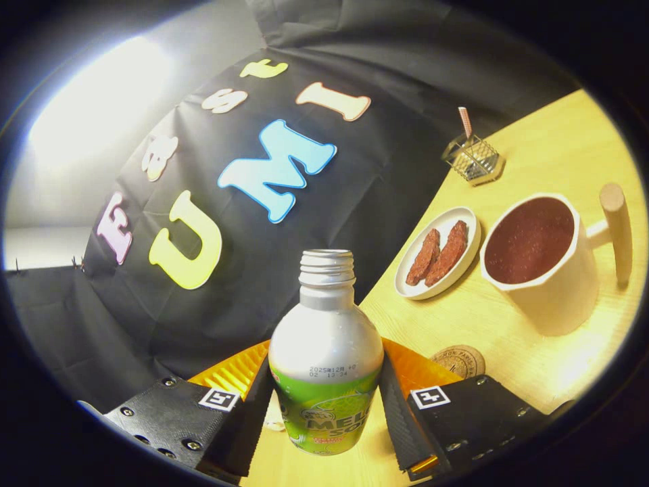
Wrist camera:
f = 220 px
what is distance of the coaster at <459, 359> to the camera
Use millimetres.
Looks like 154 millimetres.
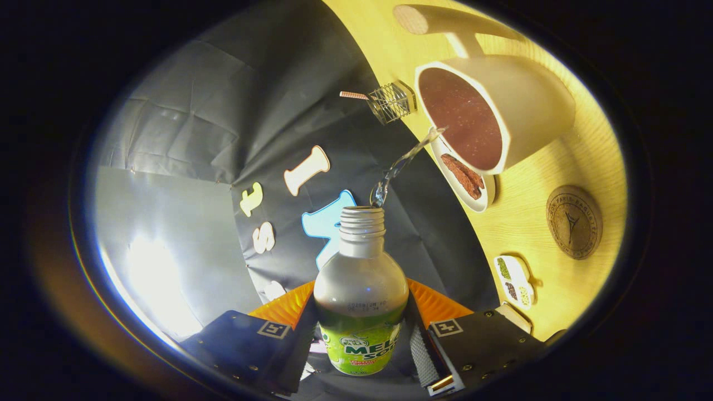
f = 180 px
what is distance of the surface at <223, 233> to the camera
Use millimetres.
Looks like 1096 millimetres.
